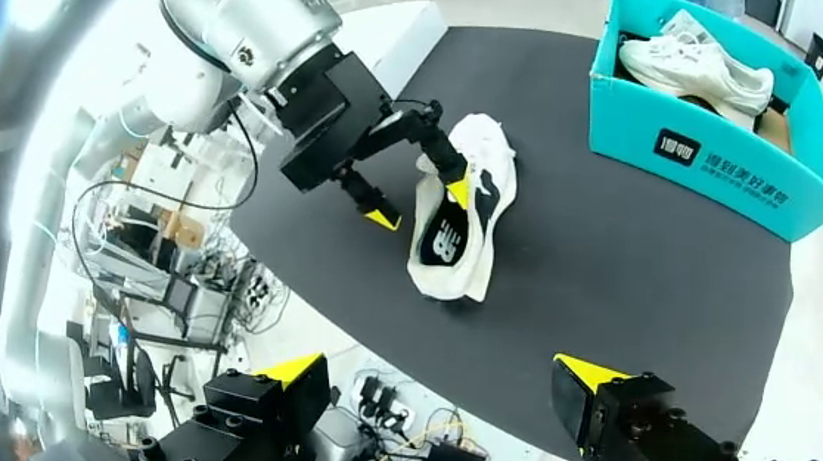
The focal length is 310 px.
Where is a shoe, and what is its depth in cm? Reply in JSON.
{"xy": [450, 259], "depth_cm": 38.7}
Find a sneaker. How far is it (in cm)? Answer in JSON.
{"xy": [680, 65], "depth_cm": 31.3}
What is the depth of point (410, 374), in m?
0.424
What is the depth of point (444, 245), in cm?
39.0
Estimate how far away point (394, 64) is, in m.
0.550
